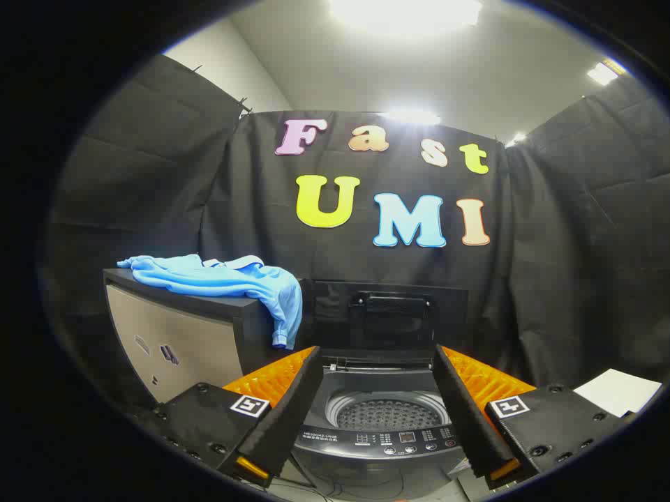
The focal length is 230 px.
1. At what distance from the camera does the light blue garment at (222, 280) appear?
307 millimetres
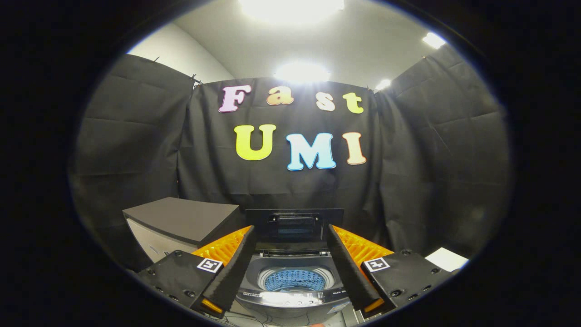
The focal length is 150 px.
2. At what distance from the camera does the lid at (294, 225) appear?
487 millimetres
